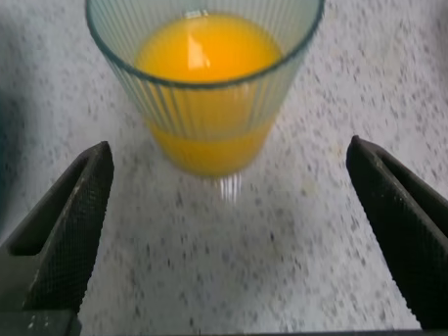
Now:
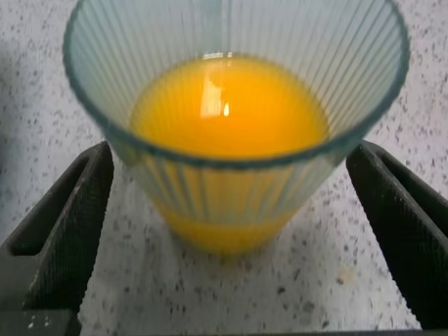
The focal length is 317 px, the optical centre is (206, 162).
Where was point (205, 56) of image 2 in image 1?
[188, 14]
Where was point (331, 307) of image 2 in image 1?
[296, 211]
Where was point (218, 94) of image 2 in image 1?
[200, 49]
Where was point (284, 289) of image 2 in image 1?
[260, 201]
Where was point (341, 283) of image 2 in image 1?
[304, 194]
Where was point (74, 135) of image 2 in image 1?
[82, 90]
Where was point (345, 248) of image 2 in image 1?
[308, 168]
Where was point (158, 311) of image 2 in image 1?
[164, 222]
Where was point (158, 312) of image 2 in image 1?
[164, 223]
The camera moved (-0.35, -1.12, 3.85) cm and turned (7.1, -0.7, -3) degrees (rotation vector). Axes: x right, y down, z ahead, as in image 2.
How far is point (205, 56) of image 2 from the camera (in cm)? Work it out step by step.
Same point in image 1: (188, 14)
Lens distortion: small
With the camera's turn undone = (188, 14) rotated by (-7.1, 0.7, 3) degrees = (199, 59)
Parallax in x = 199 - 205 = -6 px, too small to triangulate
Depth: about 13.2 cm
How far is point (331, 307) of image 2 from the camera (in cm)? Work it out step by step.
Same point in image 1: (296, 211)
Lens distortion: small
With the camera's turn undone = (296, 211) rotated by (-7.1, 0.7, 3) degrees = (299, 257)
Parallax in y = 257 - 307 = -50 px
Pixels from centre = 257 - 162 = 95 px
Depth = (focal length * move down - pixels from centre * move ahead) / parallax = (317 * (-1.12) - 95 * 3.85) / (-50) = (-355.04 - 365.75) / (-50) = -720.79 / (-50) = 14.4 cm
